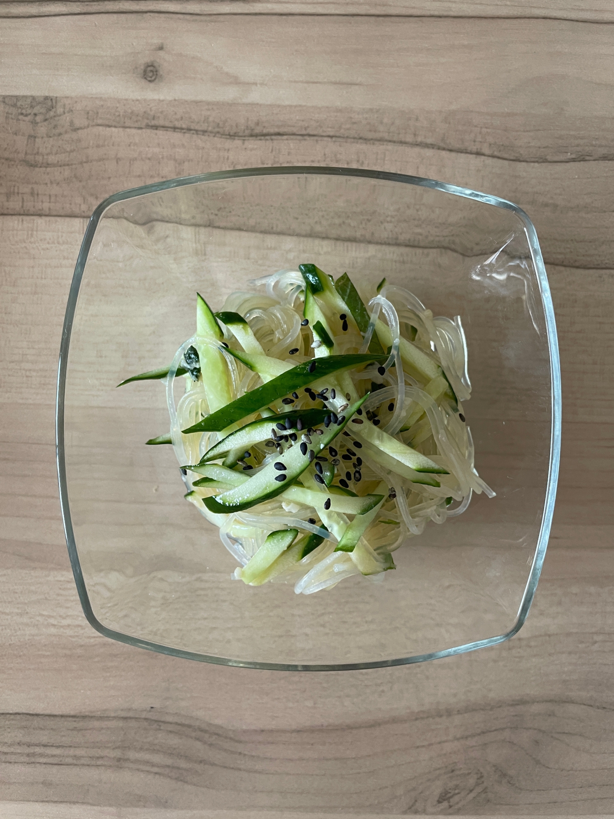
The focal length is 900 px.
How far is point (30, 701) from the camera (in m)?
0.300
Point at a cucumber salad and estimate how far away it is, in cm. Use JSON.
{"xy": [319, 425], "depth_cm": 24.0}
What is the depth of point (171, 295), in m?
0.272
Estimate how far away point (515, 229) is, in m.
0.265
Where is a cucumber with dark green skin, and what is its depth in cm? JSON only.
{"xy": [278, 390], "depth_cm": 23.5}
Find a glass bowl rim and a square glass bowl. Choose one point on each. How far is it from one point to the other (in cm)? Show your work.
Glass bowl rim: pixel (342, 173), depth ≈ 25.6 cm
Square glass bowl: pixel (143, 486), depth ≈ 27.5 cm
Gap across the image ≈ 10.9 cm
Depth gap = 27.5 - 25.6 = 1.9 cm
Distance = √(gap across the image² + depth gap²) = √(10.9² + 1.9²) = 11.1 cm
